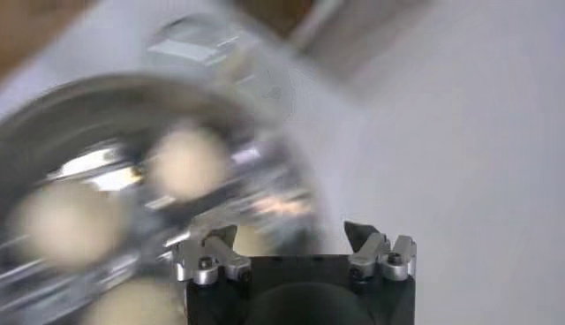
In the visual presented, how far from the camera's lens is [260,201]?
1.172 ft

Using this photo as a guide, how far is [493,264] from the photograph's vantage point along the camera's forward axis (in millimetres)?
456

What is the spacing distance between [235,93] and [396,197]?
383mm

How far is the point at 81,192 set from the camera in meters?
0.245

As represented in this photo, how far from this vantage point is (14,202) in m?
0.247

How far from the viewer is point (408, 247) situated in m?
0.167

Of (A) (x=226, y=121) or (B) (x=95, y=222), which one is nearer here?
(B) (x=95, y=222)

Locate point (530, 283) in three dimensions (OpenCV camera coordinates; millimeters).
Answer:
(368, 172, 431)

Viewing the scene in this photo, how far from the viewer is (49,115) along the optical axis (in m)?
0.247

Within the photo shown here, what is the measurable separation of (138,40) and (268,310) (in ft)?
1.865

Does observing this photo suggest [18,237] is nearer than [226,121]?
Yes

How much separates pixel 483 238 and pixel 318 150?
345 millimetres

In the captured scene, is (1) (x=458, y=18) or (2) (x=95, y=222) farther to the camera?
(1) (x=458, y=18)

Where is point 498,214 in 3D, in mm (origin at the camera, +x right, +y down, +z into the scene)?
(355, 77, 478)

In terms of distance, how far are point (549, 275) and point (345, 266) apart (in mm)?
463

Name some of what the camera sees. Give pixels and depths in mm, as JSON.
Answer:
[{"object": "steamer", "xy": [79, 115], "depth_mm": 271}]

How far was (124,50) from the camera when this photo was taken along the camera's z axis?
51.1cm

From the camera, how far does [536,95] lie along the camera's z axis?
1.659ft
